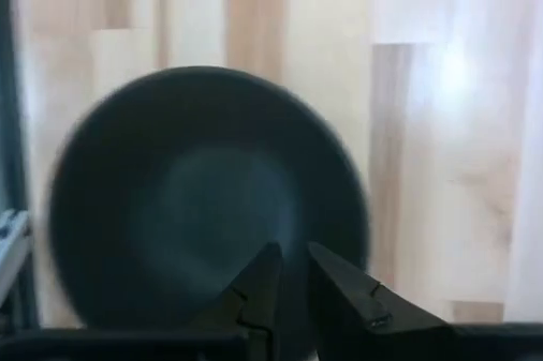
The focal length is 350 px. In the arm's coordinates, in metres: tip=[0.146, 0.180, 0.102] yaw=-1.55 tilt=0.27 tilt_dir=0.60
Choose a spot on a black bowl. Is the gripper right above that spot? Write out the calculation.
Black bowl: at (182, 204)
Spot straight below the gripper: (299, 208)
Error right in the picture ≈ -0.065 m
Error up in the picture ≈ 0.001 m
Picture right, in the arm's axes = (cos(yaw), sin(yaw)) = (cos(-1.55), sin(-1.55)) = (0.021, -1.000)
Picture up, in the arm's axes = (-sin(yaw), cos(yaw)) = (1.000, 0.021)
Move = error right × picture right + error up × picture up = -0.065 × (0.021, -1.000) + 0.001 × (1.000, 0.021) = (0.000, 0.065) m
New position = tip + move = (0.146, 0.180) + (0.000, 0.065) = (0.146, 0.245) m
Distance to move = √(0.000² + 0.065²) = 0.065 m
Lined up (within 0.02 m)? 0.065 ≥ 0.02, so no
